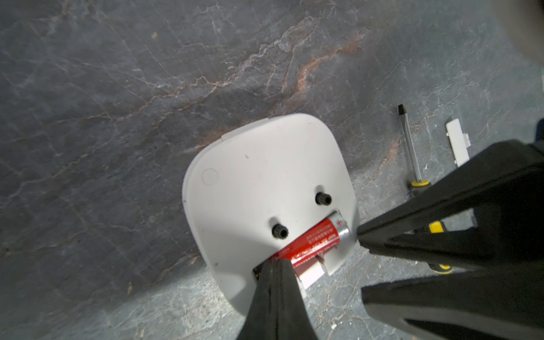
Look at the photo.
Shift the hand to face the red battery @ x=325, y=235: how much over and up or down?
A) 28mm to the left and 8mm up
B) 28mm to the right and 8mm up
B

Gripper needs to go left or right to reach the screwdriver @ x=414, y=186?
A) right
B) left
A

How far forward, along the gripper's axis, is the screwdriver @ x=414, y=186 from the tips of the jaws?
A) 209mm
B) 96mm
B

How far forward must the end effector still travel before its fingertips draw level with the red battery @ x=325, y=235, in mm? Roughly is fine.
15mm

